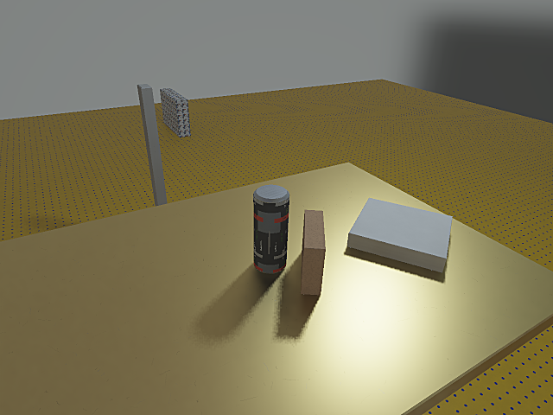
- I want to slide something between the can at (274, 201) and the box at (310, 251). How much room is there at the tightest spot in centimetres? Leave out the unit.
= 2.4
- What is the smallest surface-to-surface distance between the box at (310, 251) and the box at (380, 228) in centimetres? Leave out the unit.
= 5.4
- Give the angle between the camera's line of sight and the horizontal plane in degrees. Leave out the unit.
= 29
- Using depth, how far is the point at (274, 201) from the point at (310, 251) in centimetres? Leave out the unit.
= 8.5
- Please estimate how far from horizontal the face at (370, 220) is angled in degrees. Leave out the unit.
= 0
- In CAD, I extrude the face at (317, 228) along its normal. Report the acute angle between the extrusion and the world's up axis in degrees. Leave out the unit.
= 0
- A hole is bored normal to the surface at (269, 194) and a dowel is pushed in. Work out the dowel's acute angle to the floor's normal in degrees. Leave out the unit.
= 2
